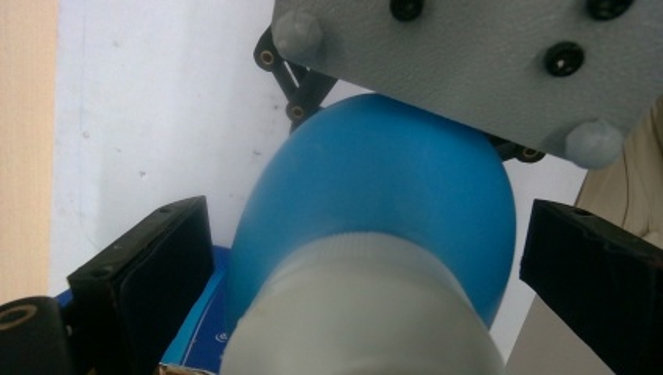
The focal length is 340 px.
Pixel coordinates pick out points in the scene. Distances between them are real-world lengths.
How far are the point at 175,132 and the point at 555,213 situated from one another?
0.316 metres

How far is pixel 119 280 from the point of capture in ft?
0.238

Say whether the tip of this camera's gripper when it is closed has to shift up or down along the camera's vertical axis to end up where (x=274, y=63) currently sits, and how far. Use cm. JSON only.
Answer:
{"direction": "up", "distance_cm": 4.3}

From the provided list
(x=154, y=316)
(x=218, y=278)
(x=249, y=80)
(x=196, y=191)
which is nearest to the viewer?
(x=154, y=316)

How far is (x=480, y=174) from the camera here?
0.085 metres

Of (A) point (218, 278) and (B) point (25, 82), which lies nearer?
(A) point (218, 278)

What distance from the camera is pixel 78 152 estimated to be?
1.087ft

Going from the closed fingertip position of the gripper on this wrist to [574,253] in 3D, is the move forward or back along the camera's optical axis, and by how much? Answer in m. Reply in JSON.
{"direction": "back", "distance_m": 0.021}

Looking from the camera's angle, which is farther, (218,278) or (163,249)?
(218,278)

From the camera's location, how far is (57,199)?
1.127 feet

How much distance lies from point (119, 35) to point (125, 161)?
0.382 ft

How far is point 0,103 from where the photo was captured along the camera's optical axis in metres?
0.344

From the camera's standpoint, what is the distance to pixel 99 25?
0.996ft

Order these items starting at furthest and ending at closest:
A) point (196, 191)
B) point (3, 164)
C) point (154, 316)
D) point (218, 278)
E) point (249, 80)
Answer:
point (3, 164) → point (196, 191) → point (249, 80) → point (218, 278) → point (154, 316)

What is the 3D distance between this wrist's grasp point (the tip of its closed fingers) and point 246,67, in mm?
242

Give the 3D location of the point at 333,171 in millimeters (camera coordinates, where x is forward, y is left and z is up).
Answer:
(90, 0, 4)

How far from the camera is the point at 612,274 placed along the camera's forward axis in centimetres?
8.2

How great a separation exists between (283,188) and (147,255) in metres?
0.037

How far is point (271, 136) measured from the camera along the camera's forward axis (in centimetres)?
32.0

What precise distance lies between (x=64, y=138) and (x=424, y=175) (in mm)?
377

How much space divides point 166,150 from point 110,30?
0.116m

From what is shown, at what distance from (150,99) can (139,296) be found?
0.953 feet

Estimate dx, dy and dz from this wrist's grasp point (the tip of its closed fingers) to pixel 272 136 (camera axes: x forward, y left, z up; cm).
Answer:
(20.7, 6.5, 5.6)

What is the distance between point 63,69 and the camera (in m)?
0.314

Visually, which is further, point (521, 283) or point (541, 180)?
point (521, 283)

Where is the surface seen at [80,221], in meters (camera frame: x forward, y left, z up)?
(0.348, 0.260, -0.034)

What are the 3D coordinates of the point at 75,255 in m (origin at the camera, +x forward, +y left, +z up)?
(0.358, 0.272, -0.072)
